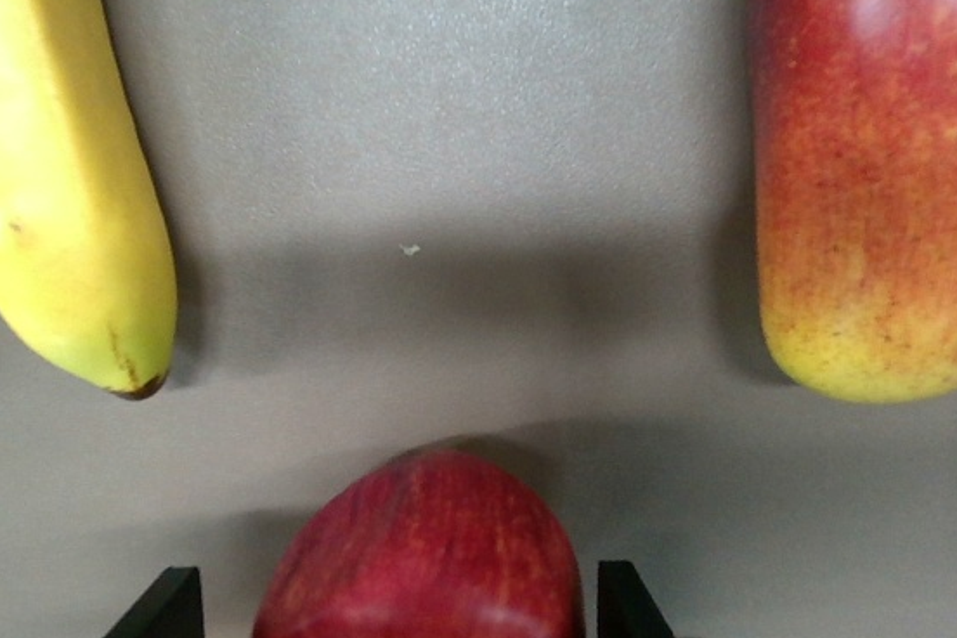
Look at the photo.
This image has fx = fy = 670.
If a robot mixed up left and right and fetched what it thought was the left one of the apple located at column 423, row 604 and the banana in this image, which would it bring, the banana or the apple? the apple
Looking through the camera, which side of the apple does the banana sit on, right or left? left
